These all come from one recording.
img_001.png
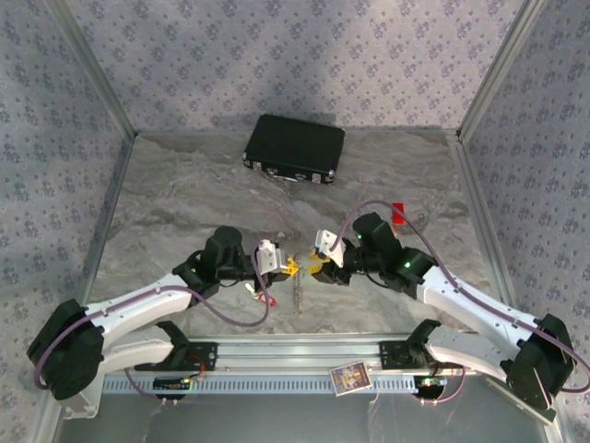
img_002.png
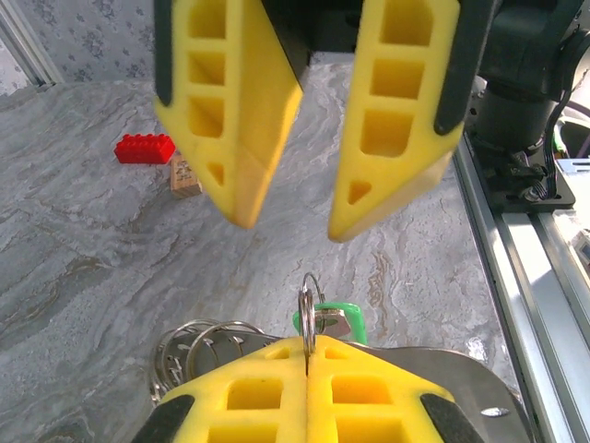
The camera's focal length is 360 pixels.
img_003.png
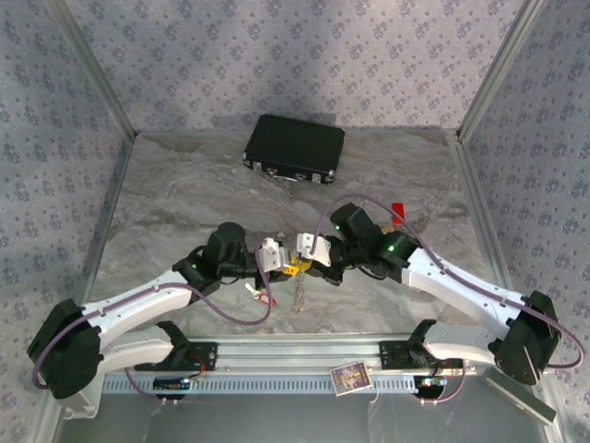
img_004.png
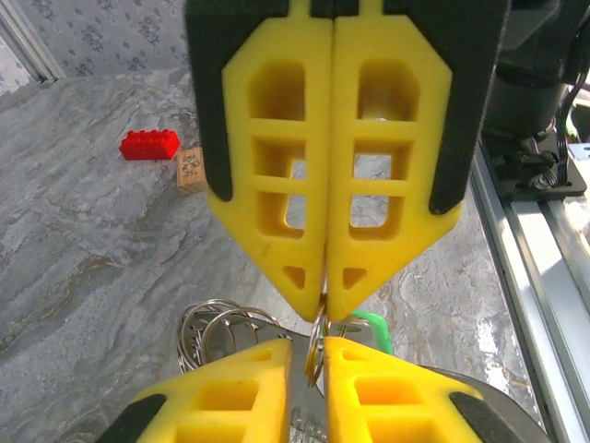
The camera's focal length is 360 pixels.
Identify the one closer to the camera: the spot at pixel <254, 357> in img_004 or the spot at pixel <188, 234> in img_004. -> the spot at pixel <254, 357> in img_004
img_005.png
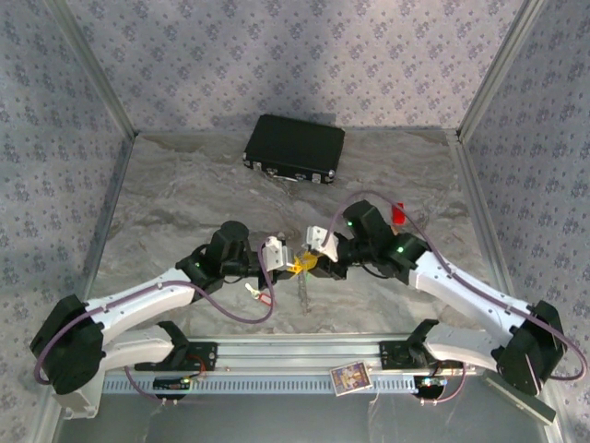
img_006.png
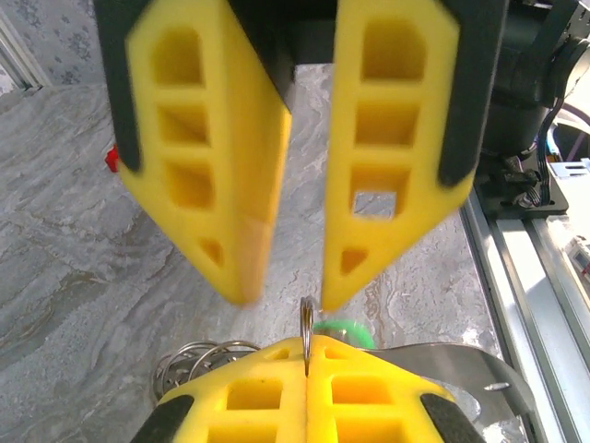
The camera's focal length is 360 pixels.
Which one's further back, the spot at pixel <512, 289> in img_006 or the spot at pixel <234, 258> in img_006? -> the spot at pixel <512, 289> in img_006
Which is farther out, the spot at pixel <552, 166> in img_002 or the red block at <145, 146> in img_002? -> the red block at <145, 146> in img_002
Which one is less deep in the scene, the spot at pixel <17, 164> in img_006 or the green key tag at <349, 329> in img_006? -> the green key tag at <349, 329> in img_006
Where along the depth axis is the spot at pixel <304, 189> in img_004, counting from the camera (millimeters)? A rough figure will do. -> roughly 70 millimetres
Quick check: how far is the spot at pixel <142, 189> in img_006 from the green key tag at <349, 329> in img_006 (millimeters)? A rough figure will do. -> roughly 227 millimetres
